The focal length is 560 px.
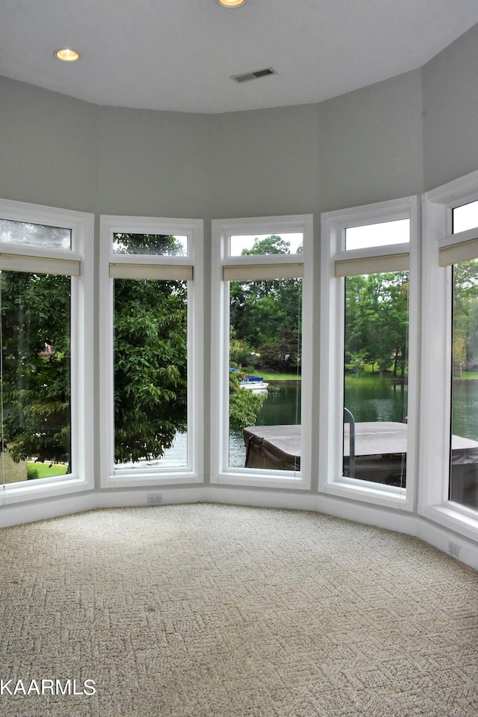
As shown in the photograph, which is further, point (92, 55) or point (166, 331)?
point (166, 331)

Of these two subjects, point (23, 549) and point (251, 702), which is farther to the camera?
point (23, 549)

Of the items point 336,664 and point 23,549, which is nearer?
point 336,664

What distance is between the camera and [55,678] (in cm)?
231

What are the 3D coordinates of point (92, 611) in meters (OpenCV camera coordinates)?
(-0.75, 1.29, 2.85)

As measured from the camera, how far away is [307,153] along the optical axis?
4.45m

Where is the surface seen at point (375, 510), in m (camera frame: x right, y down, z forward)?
(1.01, 1.13, 4.13)

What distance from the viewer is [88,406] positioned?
4.50m

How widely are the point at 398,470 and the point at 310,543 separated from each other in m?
0.87

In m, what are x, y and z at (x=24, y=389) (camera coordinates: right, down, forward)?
(-1.64, 0.24, 4.28)

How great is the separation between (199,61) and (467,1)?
5.47 ft

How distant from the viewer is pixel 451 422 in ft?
12.3

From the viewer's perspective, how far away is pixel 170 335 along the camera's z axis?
15.5 feet

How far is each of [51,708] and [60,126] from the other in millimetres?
3871

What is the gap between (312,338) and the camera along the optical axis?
14.7 feet

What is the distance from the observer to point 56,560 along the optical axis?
11.5 feet

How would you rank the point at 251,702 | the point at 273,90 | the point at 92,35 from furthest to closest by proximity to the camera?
the point at 273,90 > the point at 92,35 > the point at 251,702

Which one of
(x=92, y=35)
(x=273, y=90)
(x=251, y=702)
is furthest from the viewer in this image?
(x=273, y=90)

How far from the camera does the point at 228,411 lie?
4767 millimetres

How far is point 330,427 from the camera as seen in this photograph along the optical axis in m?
4.42

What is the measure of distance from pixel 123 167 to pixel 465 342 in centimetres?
296

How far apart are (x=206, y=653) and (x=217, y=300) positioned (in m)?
2.82

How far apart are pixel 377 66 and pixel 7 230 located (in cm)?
289
